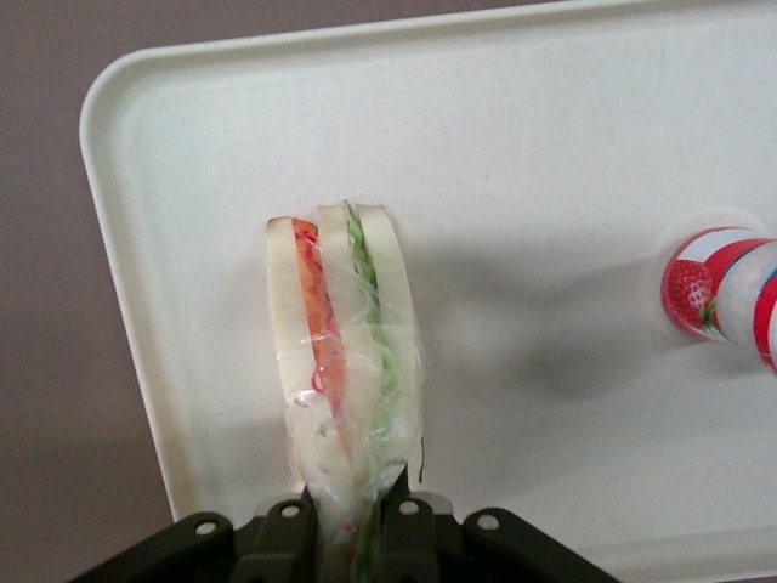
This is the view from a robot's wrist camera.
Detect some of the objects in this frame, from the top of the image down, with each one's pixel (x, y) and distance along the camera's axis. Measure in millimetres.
- white tray: [538, 170]; 193 mm
- red and white bottle: [720, 284]; 176 mm

